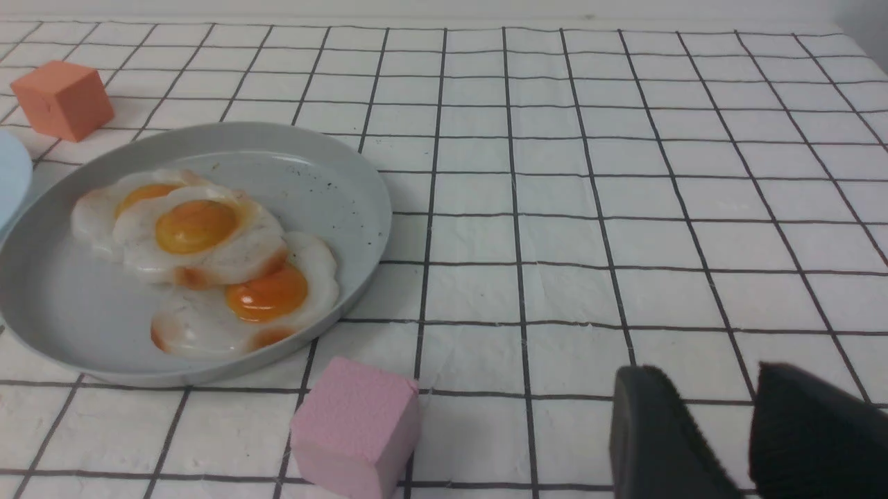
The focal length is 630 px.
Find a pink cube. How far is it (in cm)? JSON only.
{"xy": [356, 420], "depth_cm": 21.8}
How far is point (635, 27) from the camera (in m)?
0.539
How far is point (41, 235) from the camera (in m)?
0.320
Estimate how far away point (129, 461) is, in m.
0.243
